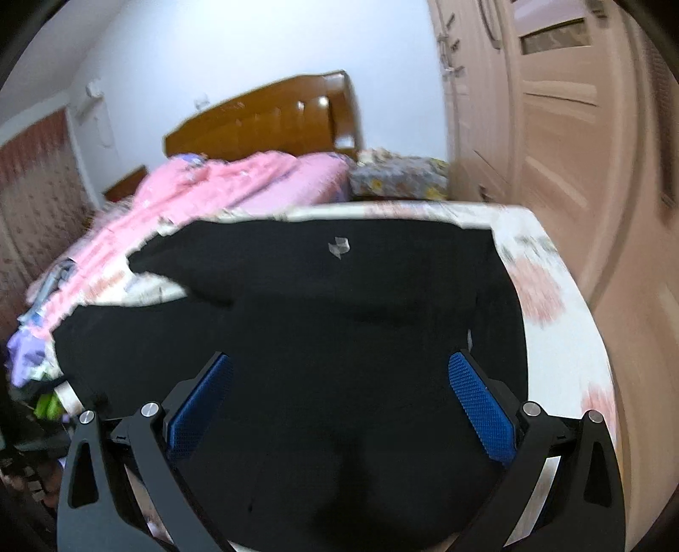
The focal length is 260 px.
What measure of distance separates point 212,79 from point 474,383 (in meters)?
2.431

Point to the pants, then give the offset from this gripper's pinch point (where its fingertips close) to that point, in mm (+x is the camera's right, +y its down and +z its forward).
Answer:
(340, 323), offset (-3, 5, 137)

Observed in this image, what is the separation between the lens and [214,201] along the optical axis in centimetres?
102.3

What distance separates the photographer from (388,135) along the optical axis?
1554 mm

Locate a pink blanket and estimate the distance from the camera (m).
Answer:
[221,187], 1.138 m

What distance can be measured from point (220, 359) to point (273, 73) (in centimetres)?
204.9

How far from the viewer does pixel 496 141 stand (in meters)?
0.545

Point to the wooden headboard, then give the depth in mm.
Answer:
[272, 119], 1515 mm

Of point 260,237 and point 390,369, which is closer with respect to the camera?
point 390,369

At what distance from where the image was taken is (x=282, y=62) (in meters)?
1.323

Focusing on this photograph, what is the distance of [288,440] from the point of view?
18.1 cm

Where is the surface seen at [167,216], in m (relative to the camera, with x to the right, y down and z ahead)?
(-0.777, -0.294, 0.958)

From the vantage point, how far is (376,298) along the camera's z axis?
0.276 metres

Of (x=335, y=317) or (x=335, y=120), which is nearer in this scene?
(x=335, y=317)

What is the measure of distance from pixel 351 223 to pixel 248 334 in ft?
0.826

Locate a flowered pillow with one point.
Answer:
(399, 174)

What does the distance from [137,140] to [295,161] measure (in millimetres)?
2264

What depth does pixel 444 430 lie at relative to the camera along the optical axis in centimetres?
15.9

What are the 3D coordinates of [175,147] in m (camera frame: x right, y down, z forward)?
(-1.526, -1.240, 1.818)

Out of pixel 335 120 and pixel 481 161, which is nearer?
pixel 481 161

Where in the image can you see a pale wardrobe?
(552, 128)

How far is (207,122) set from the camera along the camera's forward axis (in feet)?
5.385
